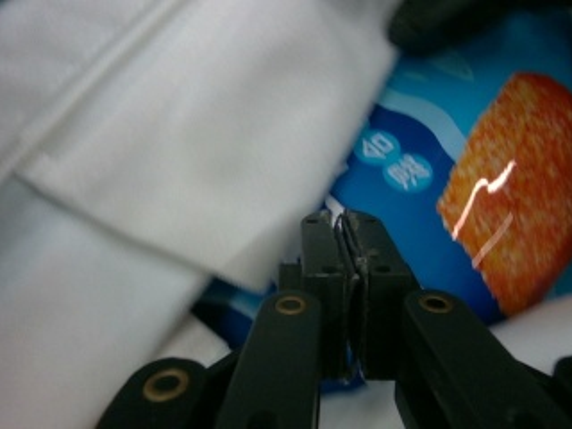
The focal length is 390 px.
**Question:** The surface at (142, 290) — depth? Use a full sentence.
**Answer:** Relative to the camera, the surface at (142, 290) sits at a depth of 0.098 m.

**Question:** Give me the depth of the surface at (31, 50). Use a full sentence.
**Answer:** The surface at (31, 50) is at a depth of 0.137 m.

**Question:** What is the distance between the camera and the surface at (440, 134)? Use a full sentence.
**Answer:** The distance from the camera to the surface at (440, 134) is 0.140 m.

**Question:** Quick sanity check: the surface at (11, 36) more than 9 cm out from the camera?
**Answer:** Yes

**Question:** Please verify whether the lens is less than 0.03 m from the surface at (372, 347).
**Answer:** No

